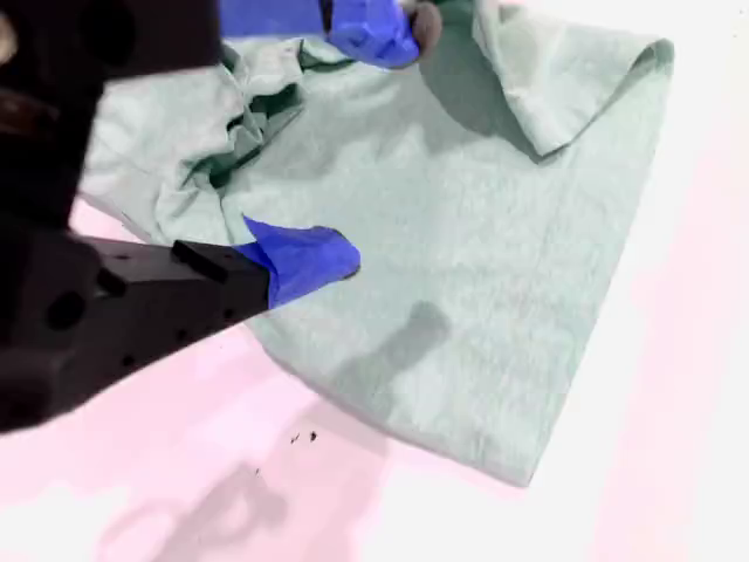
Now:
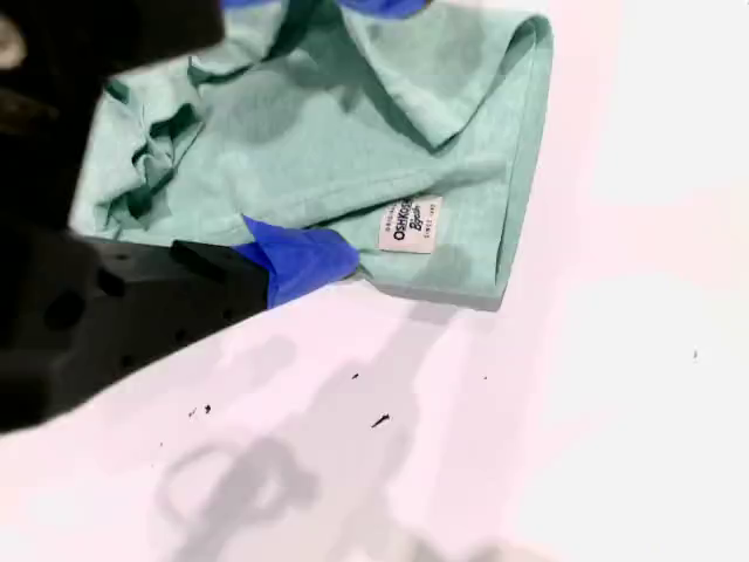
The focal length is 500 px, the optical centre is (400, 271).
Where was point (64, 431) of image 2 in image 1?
[93, 407]
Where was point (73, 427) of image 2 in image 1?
[104, 405]
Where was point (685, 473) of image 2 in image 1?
out of view
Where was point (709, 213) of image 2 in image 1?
out of view
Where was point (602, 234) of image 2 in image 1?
out of view
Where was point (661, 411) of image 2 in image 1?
out of view
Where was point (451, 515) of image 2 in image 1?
out of view
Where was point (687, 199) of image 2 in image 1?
out of view
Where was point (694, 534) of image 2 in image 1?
out of view
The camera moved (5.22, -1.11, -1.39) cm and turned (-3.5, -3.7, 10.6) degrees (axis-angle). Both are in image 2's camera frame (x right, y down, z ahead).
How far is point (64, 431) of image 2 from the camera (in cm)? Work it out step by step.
Same point in image 1: (93, 407)
Lens distortion: too large to triangulate
Estimated depth ≈ 22.9 cm
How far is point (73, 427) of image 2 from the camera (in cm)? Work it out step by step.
Same point in image 1: (104, 405)
Lens distortion: too large to triangulate
Estimated depth ≈ 22.7 cm
